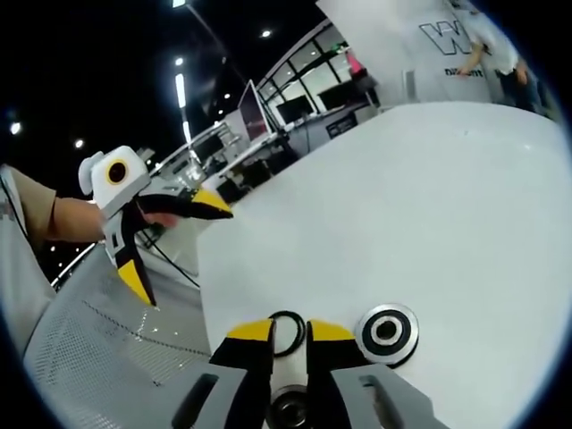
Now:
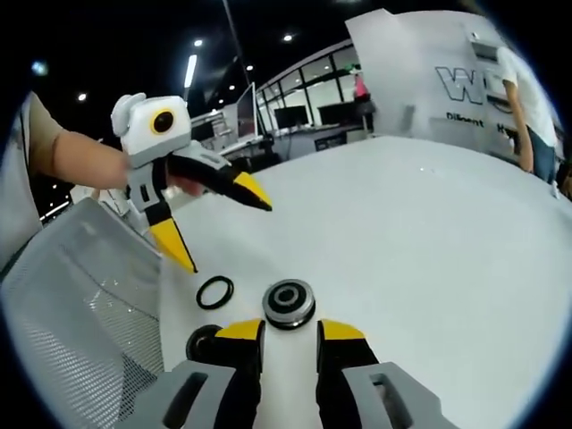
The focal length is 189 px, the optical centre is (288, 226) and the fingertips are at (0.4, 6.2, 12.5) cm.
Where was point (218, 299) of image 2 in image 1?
[291, 343]
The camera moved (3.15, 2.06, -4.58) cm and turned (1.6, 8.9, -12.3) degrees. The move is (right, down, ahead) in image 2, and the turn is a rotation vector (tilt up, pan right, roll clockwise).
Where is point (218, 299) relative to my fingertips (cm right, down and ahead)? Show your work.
Match in image 1: (291, 343)
Lens distortion: too large to triangulate
Depth by eye: about 17.9 cm
Right of the camera: about -7.3 cm
Down from the camera: about 7.7 cm
From the fingertips = (right, down, depth) - fingertips = (-7.3, 7.7, 17.9) - (0.4, 6.2, 12.5) = (-7.7, 1.5, 5.4) cm
Would closing now pinch that exact spot? no
